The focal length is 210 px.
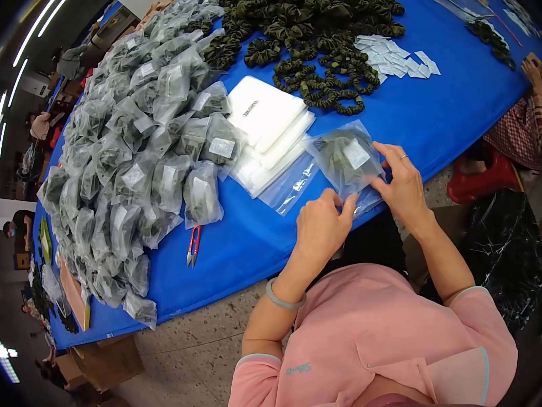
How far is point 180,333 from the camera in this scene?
131.5cm

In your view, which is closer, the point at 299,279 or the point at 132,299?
the point at 299,279

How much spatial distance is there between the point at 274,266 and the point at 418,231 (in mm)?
266

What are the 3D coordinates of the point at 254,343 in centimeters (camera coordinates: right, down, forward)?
(-3.1, 24.0, 30.0)

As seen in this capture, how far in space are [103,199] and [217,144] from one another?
0.317 meters

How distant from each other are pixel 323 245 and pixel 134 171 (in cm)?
39.9

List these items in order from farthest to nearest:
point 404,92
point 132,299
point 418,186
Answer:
point 132,299, point 404,92, point 418,186

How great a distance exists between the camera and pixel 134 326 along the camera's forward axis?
491 mm

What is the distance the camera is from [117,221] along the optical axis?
0.370 m

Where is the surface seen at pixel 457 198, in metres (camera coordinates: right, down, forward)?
(1.041, -0.033, 0.815)

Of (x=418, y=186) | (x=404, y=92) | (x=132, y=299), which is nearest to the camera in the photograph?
(x=418, y=186)

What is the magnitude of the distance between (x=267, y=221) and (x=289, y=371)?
261 millimetres

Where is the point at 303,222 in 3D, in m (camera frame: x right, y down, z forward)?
(0.048, 0.028, 0.307)

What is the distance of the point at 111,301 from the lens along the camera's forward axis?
17.27 inches

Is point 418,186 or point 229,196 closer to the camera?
point 418,186

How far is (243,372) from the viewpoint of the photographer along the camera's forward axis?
215mm

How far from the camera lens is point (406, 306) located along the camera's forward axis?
0.200m

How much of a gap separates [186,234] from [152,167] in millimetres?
167

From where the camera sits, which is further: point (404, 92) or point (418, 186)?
point (404, 92)

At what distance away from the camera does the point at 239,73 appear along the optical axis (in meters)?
0.448

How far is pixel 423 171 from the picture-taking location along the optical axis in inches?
12.52

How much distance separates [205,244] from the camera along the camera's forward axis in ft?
1.369

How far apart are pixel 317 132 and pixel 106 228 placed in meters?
0.512
